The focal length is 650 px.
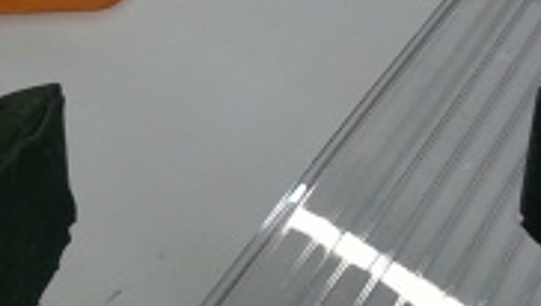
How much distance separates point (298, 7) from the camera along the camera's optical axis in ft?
0.884

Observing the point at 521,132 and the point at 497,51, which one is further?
the point at 497,51

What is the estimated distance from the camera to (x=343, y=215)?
220mm

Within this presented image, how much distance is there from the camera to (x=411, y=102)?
246 millimetres

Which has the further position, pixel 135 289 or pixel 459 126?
pixel 459 126

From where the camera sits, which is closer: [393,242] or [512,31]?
[393,242]

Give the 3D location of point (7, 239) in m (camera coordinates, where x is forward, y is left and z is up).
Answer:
(0.073, 0.030, -0.010)

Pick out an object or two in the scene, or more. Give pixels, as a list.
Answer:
- clear plastic tray (462, 176)

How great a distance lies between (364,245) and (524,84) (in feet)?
0.312

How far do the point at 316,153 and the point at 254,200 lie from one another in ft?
0.097

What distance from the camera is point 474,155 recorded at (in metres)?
0.234

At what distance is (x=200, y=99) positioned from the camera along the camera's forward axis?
243 millimetres

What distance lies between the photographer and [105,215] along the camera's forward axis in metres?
0.217

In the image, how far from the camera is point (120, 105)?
0.240 metres

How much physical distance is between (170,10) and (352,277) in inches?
5.21

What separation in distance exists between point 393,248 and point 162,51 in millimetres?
116

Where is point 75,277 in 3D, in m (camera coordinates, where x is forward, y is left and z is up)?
(0.205, 0.061, -0.039)

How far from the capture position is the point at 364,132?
0.239 m
